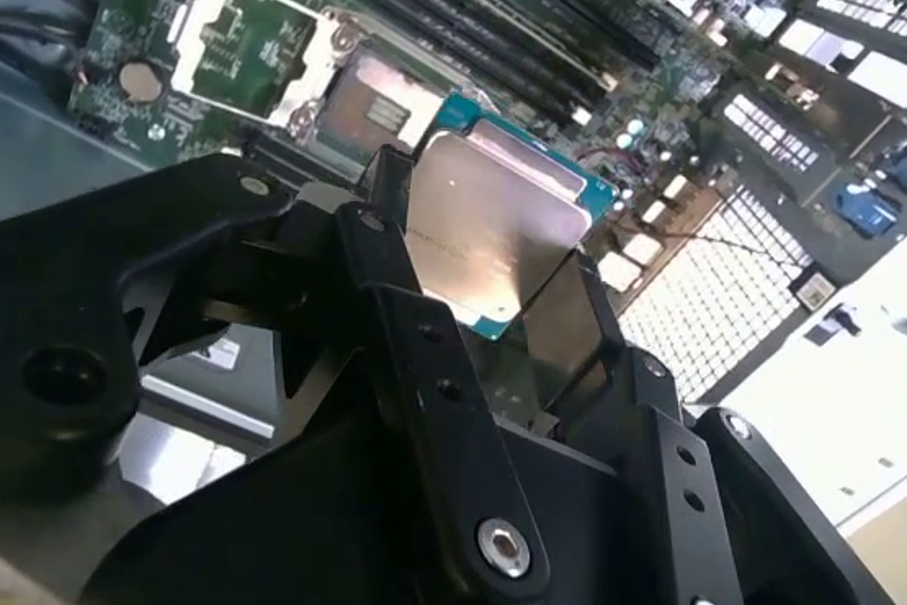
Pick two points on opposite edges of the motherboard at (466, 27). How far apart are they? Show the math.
Actual size ≈ 33.6 cm
Endpoints: (93, 27), (772, 27)
Size in pixels = 772 − 93 = 679 px
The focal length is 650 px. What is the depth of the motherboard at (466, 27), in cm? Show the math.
Distance = focal length × actual size / size in pixels = 650 × 33.6 / 679 = 32.2 cm
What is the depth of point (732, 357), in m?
0.26
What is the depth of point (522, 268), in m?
0.15
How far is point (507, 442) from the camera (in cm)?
8.5
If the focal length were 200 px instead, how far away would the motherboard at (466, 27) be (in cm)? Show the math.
Distance = focal length × actual size / size in pixels = 200 × 33.6 / 679 = 9.9 cm
